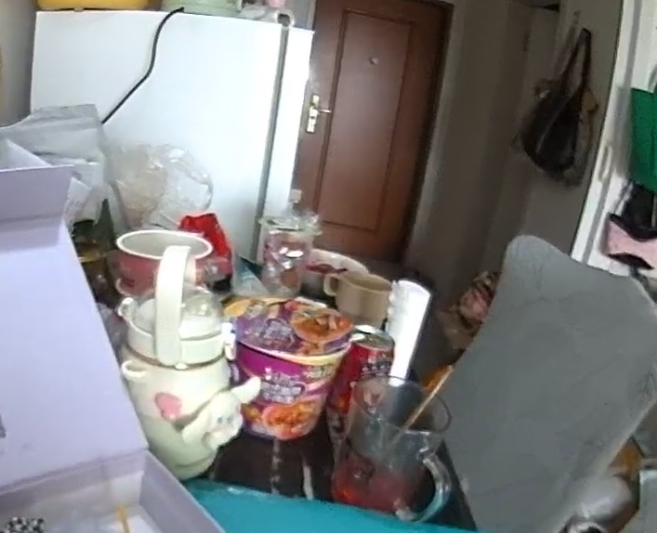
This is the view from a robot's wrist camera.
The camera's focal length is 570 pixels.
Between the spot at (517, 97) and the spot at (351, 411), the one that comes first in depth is the spot at (351, 411).
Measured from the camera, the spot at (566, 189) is seven feet away.
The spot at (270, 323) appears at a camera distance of two feet.
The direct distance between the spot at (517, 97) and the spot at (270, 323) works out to ten feet.
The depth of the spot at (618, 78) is six feet.
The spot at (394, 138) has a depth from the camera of thirteen feet.
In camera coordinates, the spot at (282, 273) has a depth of three feet.
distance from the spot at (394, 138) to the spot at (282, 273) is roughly eleven feet
